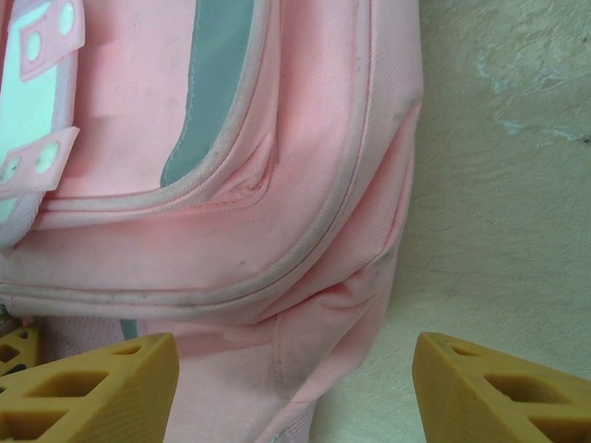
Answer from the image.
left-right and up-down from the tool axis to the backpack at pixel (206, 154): left by 3cm and up by 4cm
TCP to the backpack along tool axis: 4cm
